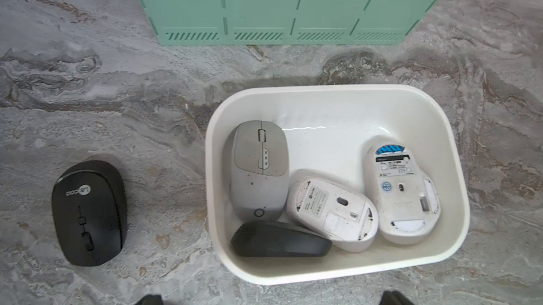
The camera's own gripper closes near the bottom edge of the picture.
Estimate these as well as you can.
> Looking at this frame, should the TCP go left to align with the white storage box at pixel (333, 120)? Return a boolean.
false
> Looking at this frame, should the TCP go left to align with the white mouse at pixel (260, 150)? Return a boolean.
true
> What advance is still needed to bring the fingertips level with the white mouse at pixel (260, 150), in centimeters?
15.5cm
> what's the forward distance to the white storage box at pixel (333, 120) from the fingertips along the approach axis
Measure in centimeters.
21.1cm
